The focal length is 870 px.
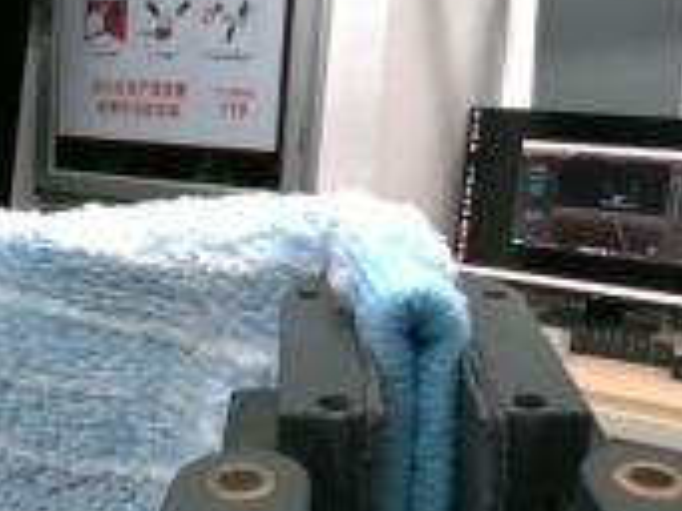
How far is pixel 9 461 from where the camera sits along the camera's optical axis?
163mm

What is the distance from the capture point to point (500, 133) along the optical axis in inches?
69.94

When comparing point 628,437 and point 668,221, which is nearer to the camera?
point 628,437

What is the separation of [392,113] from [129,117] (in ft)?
1.657

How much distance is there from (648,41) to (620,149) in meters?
0.283

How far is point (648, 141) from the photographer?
1.648m

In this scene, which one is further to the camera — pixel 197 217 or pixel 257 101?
pixel 257 101

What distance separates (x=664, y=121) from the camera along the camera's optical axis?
163.1cm

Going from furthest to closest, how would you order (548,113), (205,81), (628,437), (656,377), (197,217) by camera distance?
(548,113), (205,81), (656,377), (628,437), (197,217)

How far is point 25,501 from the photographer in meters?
0.163

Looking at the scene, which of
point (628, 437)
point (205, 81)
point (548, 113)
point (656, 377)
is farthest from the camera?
point (548, 113)

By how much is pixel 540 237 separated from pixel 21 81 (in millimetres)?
1020

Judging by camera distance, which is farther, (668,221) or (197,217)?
(668,221)

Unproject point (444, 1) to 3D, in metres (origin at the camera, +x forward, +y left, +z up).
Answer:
(1.603, -0.188, 0.461)

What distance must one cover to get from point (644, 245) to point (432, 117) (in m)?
0.470

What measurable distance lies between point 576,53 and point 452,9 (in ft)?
1.187

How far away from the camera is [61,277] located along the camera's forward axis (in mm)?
158

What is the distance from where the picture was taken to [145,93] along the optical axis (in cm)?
159.8

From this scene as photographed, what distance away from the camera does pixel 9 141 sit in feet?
4.977

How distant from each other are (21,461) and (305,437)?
11.1 centimetres

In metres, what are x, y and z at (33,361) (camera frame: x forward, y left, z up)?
(0.160, 0.058, -0.020)

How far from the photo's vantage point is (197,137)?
1.559 m

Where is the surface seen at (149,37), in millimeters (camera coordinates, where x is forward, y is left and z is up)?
(1584, 349, 395)
